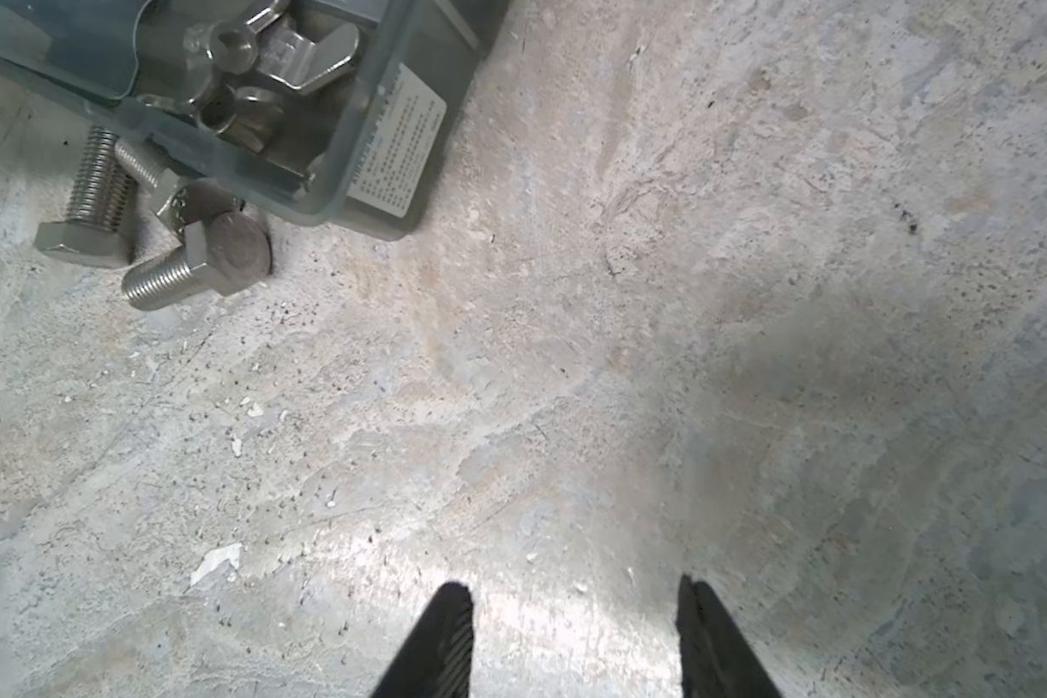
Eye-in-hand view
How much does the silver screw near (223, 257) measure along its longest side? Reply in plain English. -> Probably 2.1 inches.
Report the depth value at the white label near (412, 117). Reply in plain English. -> Roughly 6.2 inches from the viewpoint.
